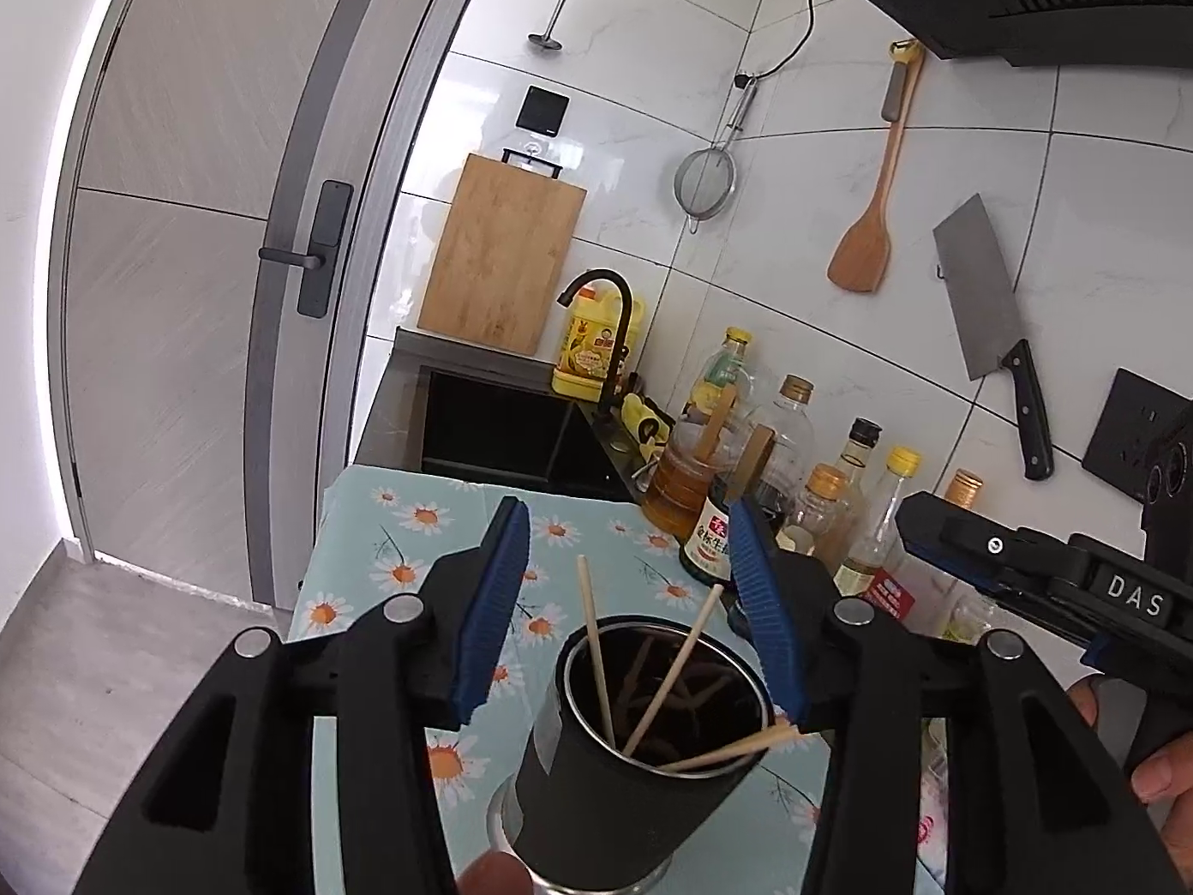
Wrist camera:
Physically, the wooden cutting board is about 359 millimetres in length.
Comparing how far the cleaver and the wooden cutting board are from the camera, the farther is the wooden cutting board.
